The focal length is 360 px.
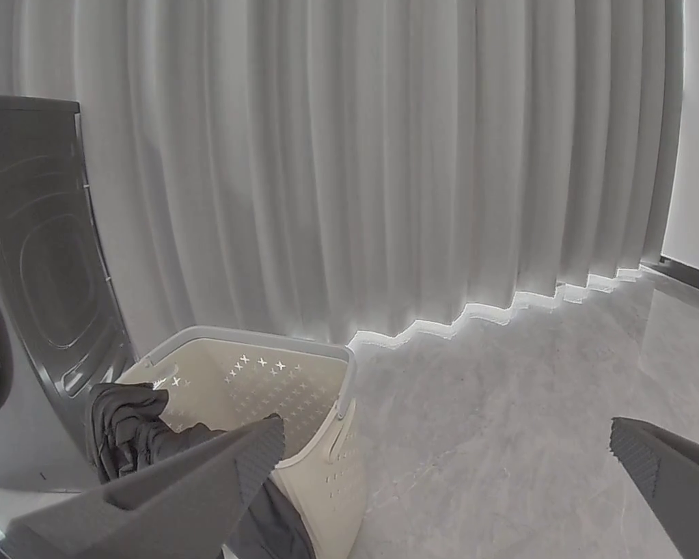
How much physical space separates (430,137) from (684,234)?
139.4cm

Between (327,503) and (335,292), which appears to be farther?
(335,292)

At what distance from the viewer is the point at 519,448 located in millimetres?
719

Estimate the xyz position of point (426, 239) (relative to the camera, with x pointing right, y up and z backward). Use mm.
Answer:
(247, 129, -1126)

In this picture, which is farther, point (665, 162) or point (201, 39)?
point (665, 162)

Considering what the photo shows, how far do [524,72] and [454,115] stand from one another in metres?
0.293

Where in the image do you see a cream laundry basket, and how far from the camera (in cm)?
(333, 445), 47.3 cm

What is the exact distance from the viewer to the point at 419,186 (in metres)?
1.053

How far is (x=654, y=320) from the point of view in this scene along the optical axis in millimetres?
1036

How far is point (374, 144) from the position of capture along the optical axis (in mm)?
970

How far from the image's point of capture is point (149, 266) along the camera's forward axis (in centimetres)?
102.4

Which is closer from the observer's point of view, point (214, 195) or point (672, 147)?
point (214, 195)

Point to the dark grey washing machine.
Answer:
[24, 268]

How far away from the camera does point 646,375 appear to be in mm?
806

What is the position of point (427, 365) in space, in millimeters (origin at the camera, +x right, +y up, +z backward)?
(233, -271, -1075)

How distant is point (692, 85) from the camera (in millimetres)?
961

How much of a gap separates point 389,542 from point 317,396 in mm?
309

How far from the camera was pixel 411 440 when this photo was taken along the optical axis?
2.680 ft

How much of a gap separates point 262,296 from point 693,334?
1.507 metres
